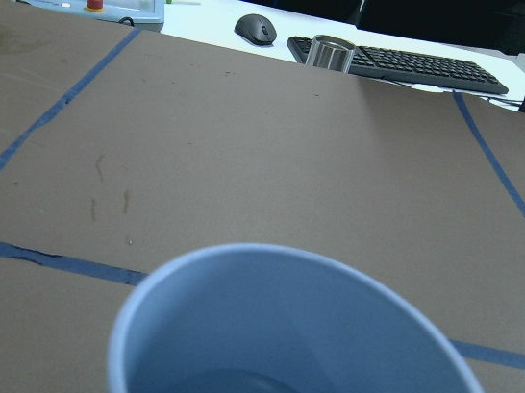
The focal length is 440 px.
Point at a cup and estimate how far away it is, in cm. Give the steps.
Position in the image: (332, 53)
Opposite edges: (309, 48), (352, 59)
Size in pixels = √((352 − 309)² + (59 − 48)²) = 44 px
Physical size ≈ 5.7 cm
Distance = focal length × physical size ÷ size in pixels = 440 × 5.7 ÷ 44 = 57.0 cm
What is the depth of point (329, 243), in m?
0.30
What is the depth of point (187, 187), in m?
0.32
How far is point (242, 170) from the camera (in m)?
0.35
